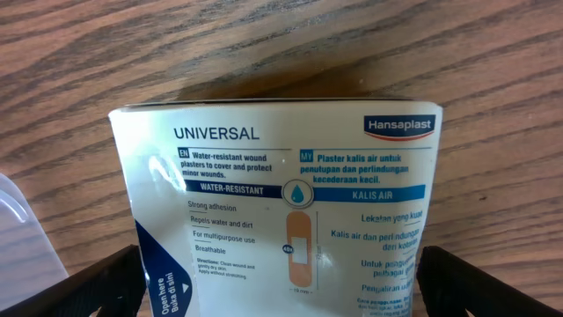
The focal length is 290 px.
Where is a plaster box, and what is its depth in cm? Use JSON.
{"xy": [281, 202], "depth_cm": 7.2}
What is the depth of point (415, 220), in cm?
7.0
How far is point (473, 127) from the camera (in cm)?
10.4
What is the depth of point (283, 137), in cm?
6.7
